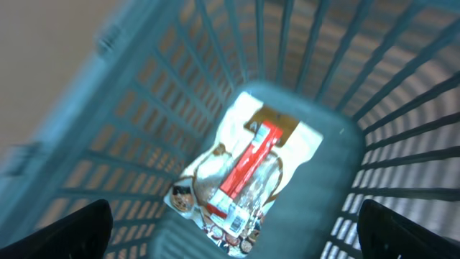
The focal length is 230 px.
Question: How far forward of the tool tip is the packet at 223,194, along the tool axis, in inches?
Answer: 7.6

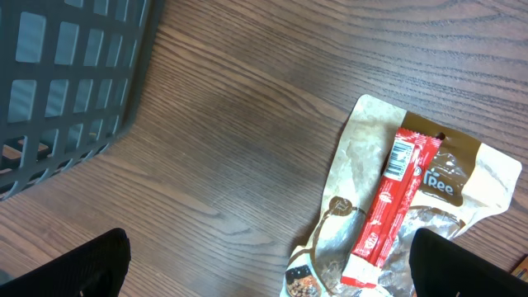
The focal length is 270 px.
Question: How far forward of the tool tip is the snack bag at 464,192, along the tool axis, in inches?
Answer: 4.7

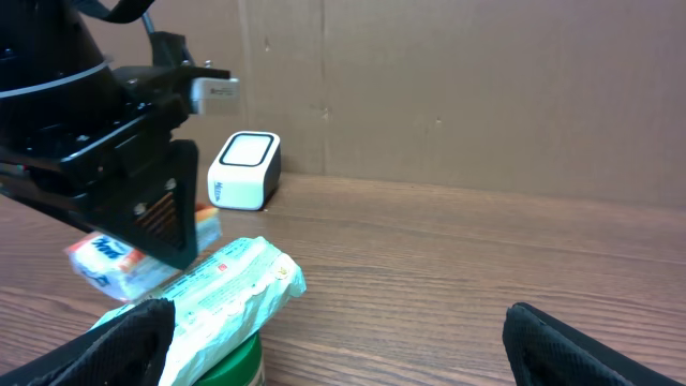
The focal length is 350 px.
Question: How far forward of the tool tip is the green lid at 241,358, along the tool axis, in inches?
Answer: 2.4

